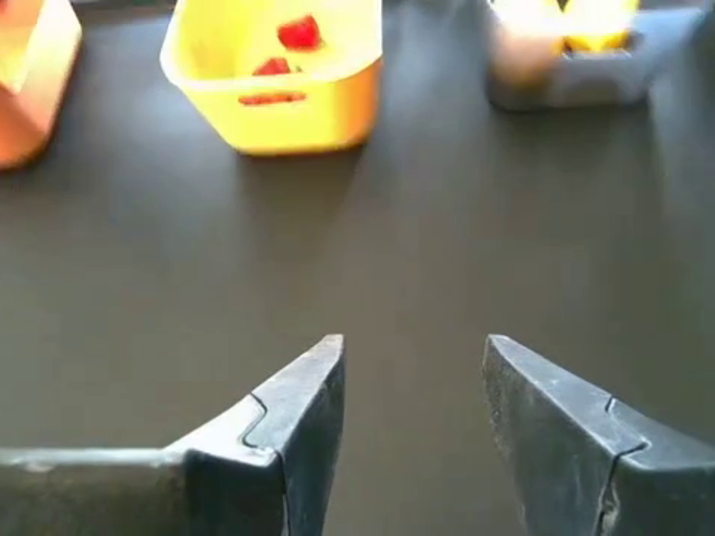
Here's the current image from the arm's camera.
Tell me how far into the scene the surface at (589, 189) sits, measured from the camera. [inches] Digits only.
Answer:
12.6
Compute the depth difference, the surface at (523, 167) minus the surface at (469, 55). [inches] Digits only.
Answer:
-2.3
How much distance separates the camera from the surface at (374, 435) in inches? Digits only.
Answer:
10.4
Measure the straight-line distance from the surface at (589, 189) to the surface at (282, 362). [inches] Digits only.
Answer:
9.1
